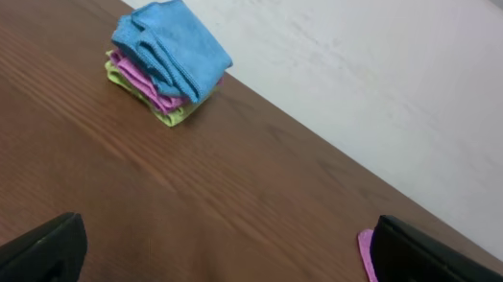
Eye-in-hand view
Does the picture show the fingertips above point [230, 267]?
Yes.
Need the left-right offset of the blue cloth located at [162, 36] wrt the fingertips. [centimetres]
7.2 cm left.
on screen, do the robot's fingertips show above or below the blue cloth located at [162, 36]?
Below.
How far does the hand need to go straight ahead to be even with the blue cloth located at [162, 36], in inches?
About 11.5 in.
